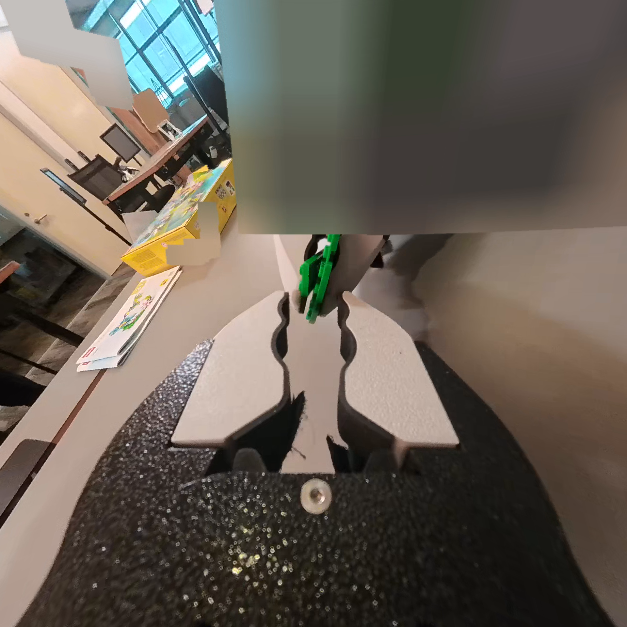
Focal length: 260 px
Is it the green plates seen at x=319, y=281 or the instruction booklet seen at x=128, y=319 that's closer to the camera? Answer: the green plates
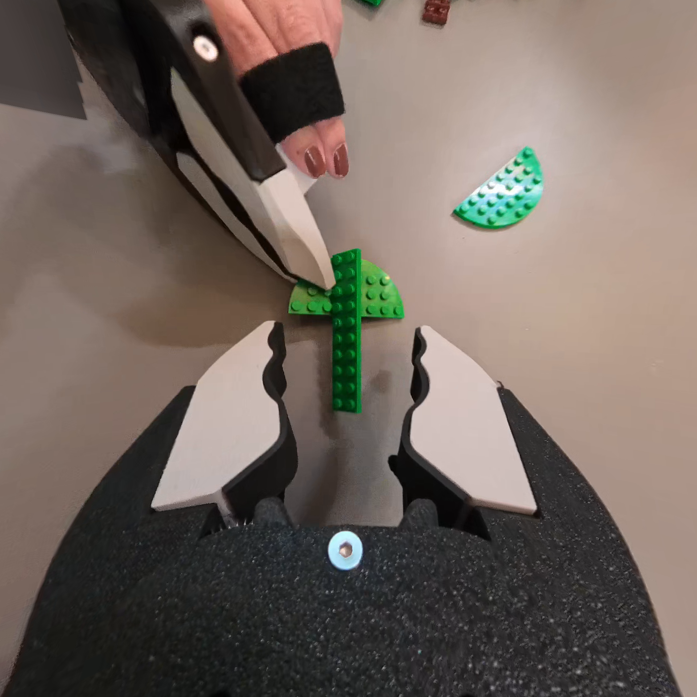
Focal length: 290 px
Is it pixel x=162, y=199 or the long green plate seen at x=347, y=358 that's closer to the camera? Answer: the long green plate seen at x=347, y=358
